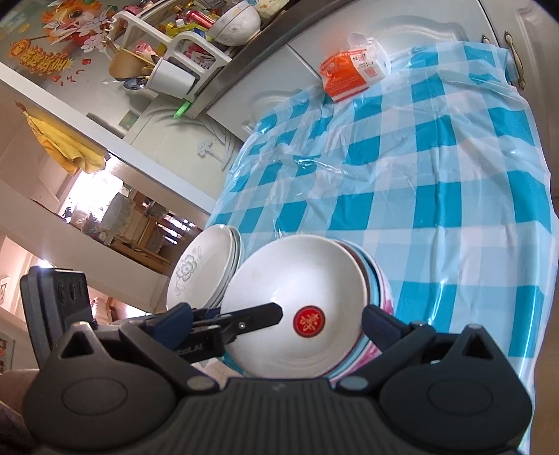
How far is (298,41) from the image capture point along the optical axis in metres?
0.39

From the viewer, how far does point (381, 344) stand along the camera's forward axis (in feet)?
0.34

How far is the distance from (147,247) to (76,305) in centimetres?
257.0

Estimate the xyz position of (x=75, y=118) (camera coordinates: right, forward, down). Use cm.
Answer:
(-54.9, 48.0, -34.1)

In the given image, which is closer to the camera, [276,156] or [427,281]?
[427,281]

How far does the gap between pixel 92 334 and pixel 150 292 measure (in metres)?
2.58

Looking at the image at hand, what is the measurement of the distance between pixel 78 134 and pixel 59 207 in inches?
175.18

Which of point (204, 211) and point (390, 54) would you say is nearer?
point (390, 54)

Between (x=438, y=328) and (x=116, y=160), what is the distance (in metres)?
0.79

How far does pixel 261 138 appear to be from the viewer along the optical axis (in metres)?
0.57

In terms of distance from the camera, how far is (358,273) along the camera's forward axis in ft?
0.52

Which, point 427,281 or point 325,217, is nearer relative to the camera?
point 427,281

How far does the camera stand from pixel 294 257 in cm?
18.1

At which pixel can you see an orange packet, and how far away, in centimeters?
[346,75], 35.3 centimeters

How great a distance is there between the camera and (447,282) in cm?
17.3

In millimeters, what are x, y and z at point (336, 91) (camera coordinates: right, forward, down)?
(102, 390, -267)

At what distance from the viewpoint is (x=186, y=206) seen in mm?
771

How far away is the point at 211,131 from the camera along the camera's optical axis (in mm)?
781
